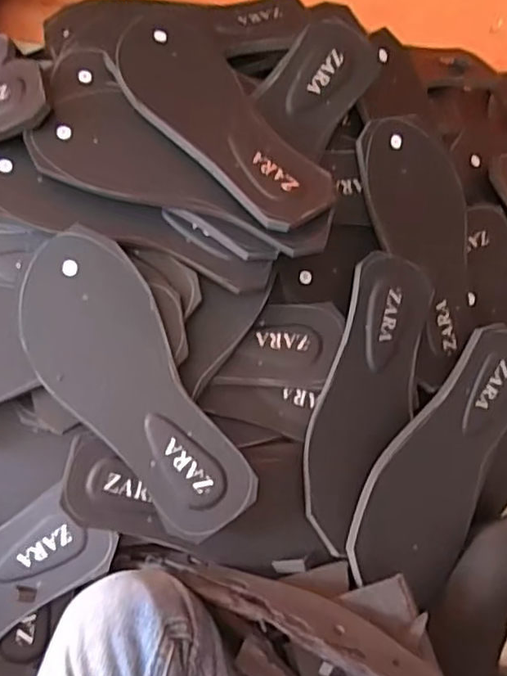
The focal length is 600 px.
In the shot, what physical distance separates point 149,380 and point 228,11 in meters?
0.39

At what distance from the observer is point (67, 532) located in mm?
468

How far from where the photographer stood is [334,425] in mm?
489

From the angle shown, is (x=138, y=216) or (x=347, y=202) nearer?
(x=138, y=216)

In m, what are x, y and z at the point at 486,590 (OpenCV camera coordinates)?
(0.186, 0.202, 0.479)

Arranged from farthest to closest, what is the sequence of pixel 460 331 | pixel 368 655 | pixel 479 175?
pixel 479 175
pixel 460 331
pixel 368 655

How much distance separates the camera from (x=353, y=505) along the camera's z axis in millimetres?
483

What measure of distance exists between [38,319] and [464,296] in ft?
1.25

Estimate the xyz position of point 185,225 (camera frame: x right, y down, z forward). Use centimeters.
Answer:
(-5.6, -9.2, 49.1)

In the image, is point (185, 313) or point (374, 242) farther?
point (374, 242)

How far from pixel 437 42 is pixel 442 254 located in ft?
1.45

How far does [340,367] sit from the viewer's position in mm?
499

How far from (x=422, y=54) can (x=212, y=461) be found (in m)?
0.55

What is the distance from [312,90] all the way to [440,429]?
319 mm

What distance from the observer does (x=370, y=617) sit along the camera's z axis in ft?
1.44

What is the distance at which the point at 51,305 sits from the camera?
0.45m

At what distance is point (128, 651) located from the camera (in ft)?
1.26

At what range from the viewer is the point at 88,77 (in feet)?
1.68

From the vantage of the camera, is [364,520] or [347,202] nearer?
[364,520]

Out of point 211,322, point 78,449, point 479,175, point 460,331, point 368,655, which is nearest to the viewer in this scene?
point 368,655

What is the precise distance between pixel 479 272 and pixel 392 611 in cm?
32.7

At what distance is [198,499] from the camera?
44.8cm

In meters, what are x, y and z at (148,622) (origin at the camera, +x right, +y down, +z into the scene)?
(-0.070, 0.190, 0.397)
